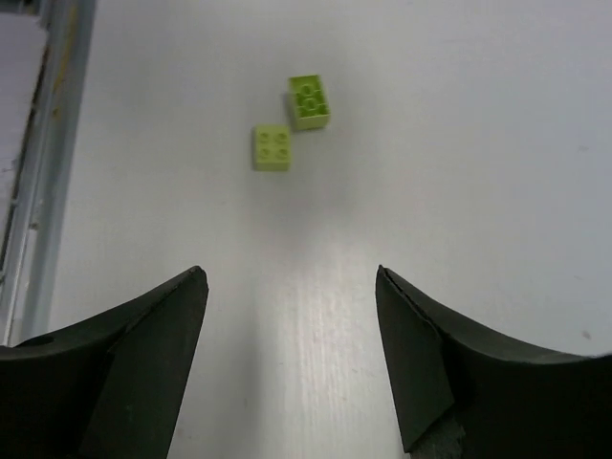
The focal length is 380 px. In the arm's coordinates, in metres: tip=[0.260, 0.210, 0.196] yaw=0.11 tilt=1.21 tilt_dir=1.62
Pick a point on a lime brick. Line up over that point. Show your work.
Lime brick: pixel (309, 100)
Going straight down, the gripper lands at: (261, 319)
Gap right in the image ≈ 0.035 m
Gap up in the image ≈ 0.204 m
Image right, in the arm's axes = (cos(yaw), sin(yaw)) = (cos(0.11), sin(0.11)) = (0.994, 0.110)
Image up, in the arm's axes = (-sin(yaw), cos(yaw)) = (-0.110, 0.994)
Move = gap right · image right + gap up · image up = 0.035 · (0.994, 0.110) + 0.204 · (-0.110, 0.994) = (0.012, 0.207) m
Goal = tip + move = (0.260, 0.210) + (0.012, 0.207) = (0.272, 0.417) m
Length of the move = √(0.012² + 0.207²) = 0.207 m
Already lined up (within 0.02 m)? 0.207 ≥ 0.02, so no
